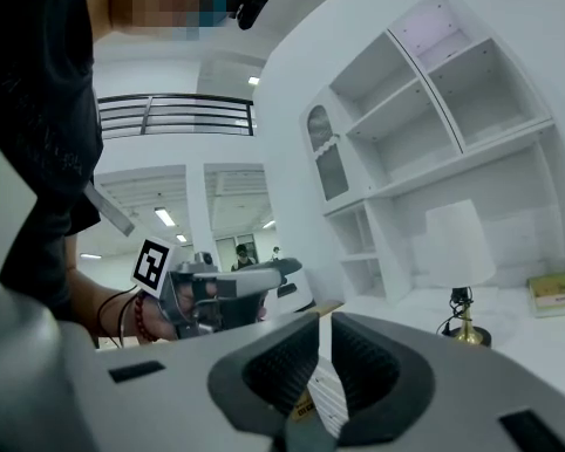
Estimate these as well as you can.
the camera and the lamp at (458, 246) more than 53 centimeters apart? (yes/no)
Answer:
no
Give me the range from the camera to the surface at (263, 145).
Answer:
234 centimeters
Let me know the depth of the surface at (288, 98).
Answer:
158 centimeters
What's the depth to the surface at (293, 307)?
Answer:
128 centimeters
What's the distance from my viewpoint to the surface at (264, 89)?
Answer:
215 centimeters
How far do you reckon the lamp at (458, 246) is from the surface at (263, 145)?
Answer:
247 centimeters
